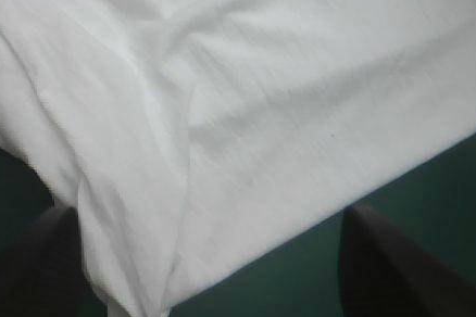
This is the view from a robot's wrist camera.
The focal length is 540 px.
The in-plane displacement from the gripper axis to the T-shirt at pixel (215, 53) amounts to 0.5 cm right and 2.5 cm down.
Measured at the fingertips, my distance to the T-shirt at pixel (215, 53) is 25.0 cm.
